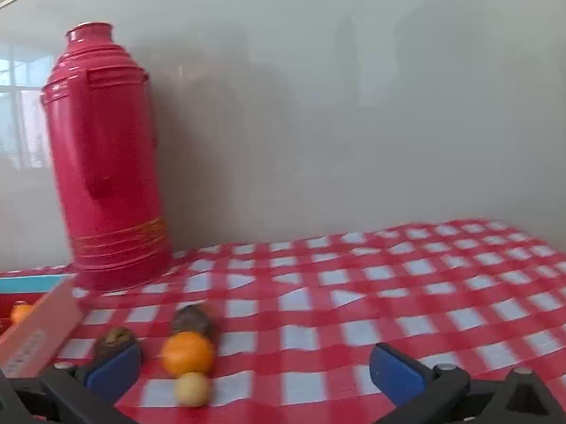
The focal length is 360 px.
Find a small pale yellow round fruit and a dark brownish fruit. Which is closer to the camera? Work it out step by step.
Small pale yellow round fruit: pixel (193, 388), depth ≈ 22.9 cm
Dark brownish fruit: pixel (193, 319), depth ≈ 29.4 cm
Compare the depths: 22.9 < 29.4
Closer to the camera: small pale yellow round fruit
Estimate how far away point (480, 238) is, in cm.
46.0
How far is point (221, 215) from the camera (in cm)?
55.5
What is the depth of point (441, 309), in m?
0.311
